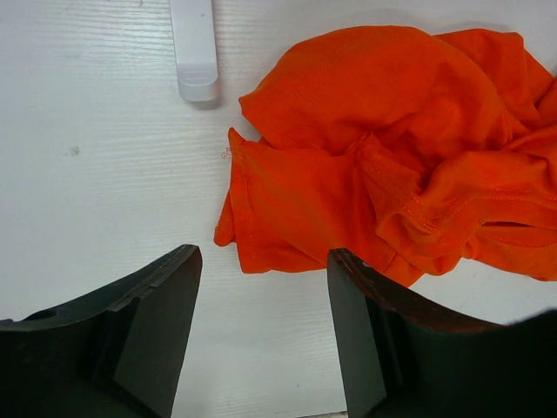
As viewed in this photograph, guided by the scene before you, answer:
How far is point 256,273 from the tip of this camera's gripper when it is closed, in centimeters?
14.9

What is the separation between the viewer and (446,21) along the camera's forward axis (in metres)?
0.270

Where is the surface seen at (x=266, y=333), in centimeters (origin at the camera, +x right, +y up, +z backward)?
(-0.8, -11.4, -32.6)

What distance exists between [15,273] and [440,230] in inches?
13.06

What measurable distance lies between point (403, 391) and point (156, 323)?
0.067 metres

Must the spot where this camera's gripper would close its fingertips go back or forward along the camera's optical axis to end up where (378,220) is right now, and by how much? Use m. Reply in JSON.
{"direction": "forward", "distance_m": 0.069}

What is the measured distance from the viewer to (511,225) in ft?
0.930

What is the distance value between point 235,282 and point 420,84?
217 millimetres

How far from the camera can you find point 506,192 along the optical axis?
0.268 metres

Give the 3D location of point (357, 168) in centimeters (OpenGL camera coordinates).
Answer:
(6.0, 3.3, -24.8)

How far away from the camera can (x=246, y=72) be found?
26.3 cm

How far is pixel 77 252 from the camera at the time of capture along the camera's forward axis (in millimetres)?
284

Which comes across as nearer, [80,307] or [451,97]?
[80,307]

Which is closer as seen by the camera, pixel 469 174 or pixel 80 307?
pixel 80 307

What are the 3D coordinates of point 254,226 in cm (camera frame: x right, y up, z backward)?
(-1.7, -1.0, -27.8)

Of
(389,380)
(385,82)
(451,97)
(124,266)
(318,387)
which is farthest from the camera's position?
(318,387)

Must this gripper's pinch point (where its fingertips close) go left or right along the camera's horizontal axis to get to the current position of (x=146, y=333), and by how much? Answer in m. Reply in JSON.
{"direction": "left", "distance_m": 0.029}

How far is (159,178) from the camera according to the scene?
27.6cm

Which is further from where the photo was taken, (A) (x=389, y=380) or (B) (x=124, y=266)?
(B) (x=124, y=266)

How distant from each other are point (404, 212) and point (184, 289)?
13.5 cm

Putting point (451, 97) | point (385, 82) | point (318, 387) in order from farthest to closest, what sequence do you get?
point (318, 387)
point (451, 97)
point (385, 82)

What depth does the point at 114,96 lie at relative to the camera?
256 millimetres

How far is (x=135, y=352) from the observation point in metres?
0.083

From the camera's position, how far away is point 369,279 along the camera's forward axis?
0.330ft

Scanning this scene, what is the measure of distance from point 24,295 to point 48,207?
0.272ft

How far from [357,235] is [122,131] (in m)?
0.203

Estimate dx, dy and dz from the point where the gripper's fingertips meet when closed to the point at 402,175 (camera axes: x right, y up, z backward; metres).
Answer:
(0.086, 0.042, -0.066)
